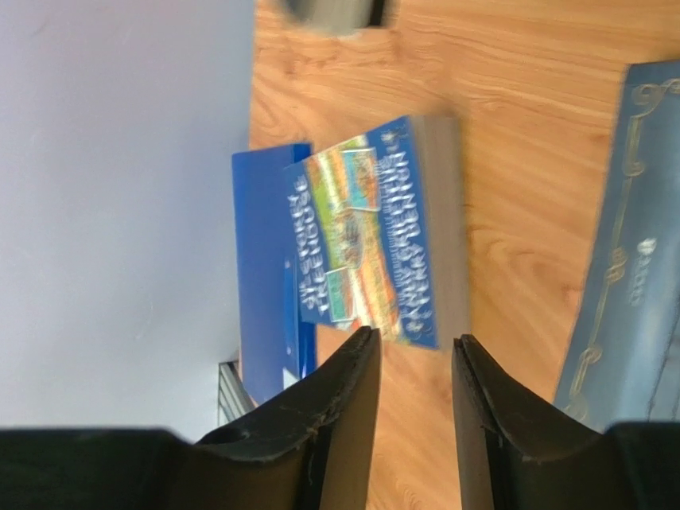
[request] To pass between the large blue folder at pixel 268,263 and the bright cartoon book at pixel 371,244 without going around either, which side of the bright cartoon book at pixel 371,244 should the fingers skim past, left or right?
[reply] Left
[request] Which of the bright cartoon book at pixel 371,244 or the large blue folder at pixel 268,263 could the wrist camera touch with a shorter straight move?
[reply] The bright cartoon book
[request] If the arm swaps the places of the bright cartoon book at pixel 371,244 and the large blue folder at pixel 268,263, which way does the large blue folder at pixel 268,263 travel in the image, right or left?
[reply] Right
